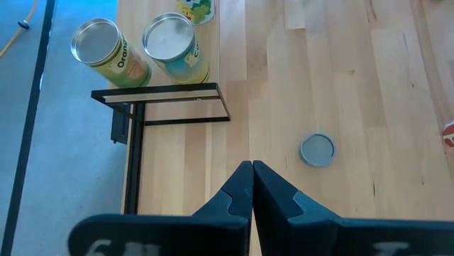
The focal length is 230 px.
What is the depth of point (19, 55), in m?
1.707
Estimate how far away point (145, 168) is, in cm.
50.7
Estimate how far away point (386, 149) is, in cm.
45.5
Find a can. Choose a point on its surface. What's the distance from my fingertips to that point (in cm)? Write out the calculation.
Where the fingertips would meet: at (250, 170), depth: about 11.0 cm
Can: at (101, 48), depth: about 30.3 cm
Ahead = object depth - fingertip depth = 30.3 - 11.0 = 19.3 cm
Right of the fingertips: about -17.9 cm
Down from the fingertips: about -12.8 cm
Straight-line distance = sqrt(ahead^2 + right^2 + down^2) = sqrt(19.3^2 + (-17.9)^2 + (-12.8)^2) = 29.3 cm
